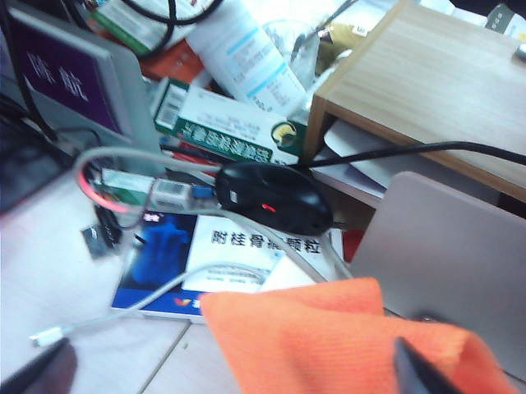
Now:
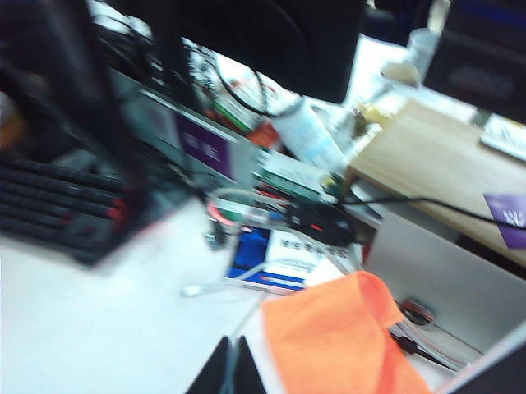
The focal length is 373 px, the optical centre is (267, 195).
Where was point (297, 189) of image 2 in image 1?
[234, 146]
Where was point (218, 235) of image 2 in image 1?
[107, 230]
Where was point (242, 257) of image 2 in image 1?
[145, 267]
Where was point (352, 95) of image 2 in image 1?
[312, 9]
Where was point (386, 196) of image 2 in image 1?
[382, 147]
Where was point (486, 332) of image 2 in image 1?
out of view
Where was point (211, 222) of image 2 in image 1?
[96, 210]
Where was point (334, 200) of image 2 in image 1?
[295, 160]
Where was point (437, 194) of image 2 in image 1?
[471, 134]
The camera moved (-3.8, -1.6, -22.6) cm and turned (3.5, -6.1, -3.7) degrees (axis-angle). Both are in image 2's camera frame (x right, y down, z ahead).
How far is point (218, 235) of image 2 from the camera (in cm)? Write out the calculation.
Match in image 1: (107, 230)
Lens distortion: small
Corrected for the turn = (107, 230) rotated by (-3.5, 6.1, 3.7) degrees = (149, 242)
Disparity in x = 149 − 218 = -69 px
Pixels from centre = 149 − 267 = -118 px
Depth = (focal length × move right − pixels from centre × move ahead) ÷ disparity = (373 × (-3.8) − (-118) × (-22.6)) ÷ (-69) = (-1417.4 − 2666.8) ÷ (-69) = -4084.2 ÷ (-69) = 59.2 cm
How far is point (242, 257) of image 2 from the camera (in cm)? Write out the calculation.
Match in image 1: (145, 267)
Lens distortion: small
Corrected for the turn = (145, 267) rotated by (-3.5, 6.1, 3.7) degrees = (181, 282)
Disparity in x = 181 − 242 = -61 px
Pixels from centre = 181 − 267 = -86 px
Depth = (focal length × move right − pixels from centre × move ahead) ÷ disparity = (373 × (-3.8) − (-86) × (-22.6)) ÷ (-61) = (-1417.4 − 1943.6) ÷ (-61) = -3361 ÷ (-61) = 55.1 cm
